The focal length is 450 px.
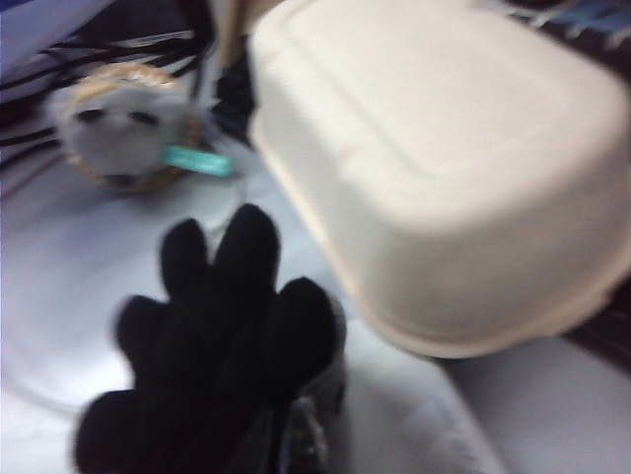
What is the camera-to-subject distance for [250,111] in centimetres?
25.3

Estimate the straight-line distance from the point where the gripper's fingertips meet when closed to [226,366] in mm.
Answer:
16

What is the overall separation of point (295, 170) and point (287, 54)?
0.152 ft

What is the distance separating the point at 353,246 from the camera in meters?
0.153

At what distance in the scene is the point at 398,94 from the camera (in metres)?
0.147

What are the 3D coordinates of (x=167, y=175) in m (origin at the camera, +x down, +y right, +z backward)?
(-0.035, -0.091, -0.264)

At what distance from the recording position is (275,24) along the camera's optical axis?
197 millimetres

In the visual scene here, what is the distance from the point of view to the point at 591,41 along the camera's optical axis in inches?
8.34

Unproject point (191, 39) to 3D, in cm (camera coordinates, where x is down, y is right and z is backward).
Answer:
(-15.6, -10.4, -36.1)

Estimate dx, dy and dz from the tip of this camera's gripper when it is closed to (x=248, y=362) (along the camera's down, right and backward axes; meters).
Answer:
(-0.009, -0.007, -0.005)

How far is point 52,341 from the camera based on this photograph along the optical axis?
0.698 feet

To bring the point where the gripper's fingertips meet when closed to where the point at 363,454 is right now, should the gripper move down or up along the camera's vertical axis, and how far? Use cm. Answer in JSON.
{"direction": "down", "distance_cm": 2.7}

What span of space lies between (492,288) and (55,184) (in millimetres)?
276

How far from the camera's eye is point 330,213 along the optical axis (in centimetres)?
16.6

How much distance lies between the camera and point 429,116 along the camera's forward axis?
0.136 metres

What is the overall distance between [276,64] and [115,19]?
0.815 ft

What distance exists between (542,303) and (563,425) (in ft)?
0.174

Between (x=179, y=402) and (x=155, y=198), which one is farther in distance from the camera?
(x=155, y=198)

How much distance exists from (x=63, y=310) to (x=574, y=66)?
0.779 feet

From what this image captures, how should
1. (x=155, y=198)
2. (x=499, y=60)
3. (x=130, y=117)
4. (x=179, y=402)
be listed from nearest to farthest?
1. (x=179, y=402)
2. (x=499, y=60)
3. (x=130, y=117)
4. (x=155, y=198)

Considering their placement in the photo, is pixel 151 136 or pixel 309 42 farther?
pixel 151 136

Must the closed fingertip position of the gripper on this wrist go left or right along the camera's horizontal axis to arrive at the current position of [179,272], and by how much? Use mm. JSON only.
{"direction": "left", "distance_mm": 29}

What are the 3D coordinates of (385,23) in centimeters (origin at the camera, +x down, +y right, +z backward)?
(-8.0, 2.4, -17.1)

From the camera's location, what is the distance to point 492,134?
4.91 inches

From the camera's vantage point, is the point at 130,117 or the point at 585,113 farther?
the point at 130,117

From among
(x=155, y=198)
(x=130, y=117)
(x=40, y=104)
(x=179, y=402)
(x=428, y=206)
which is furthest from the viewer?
(x=40, y=104)

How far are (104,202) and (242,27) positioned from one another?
0.152 metres
